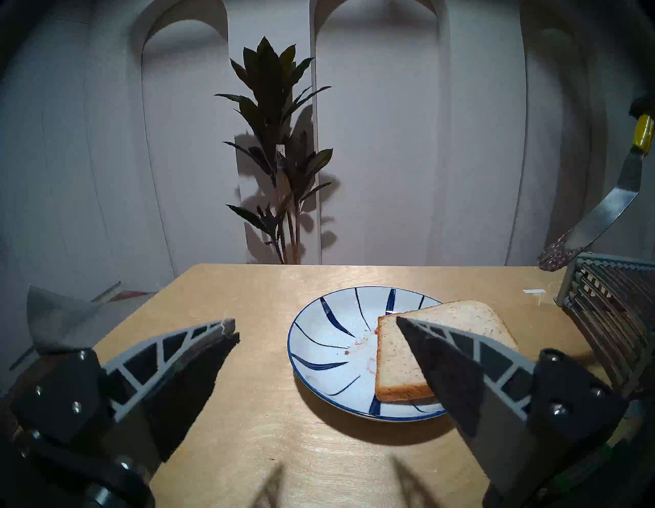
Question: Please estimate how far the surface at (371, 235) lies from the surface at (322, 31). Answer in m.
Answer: Around 1.38 m

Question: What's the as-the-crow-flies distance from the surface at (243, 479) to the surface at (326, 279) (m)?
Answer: Around 0.33 m

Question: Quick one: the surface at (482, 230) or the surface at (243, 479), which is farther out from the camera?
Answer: The surface at (482, 230)

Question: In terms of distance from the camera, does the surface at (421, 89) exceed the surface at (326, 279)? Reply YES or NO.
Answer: YES

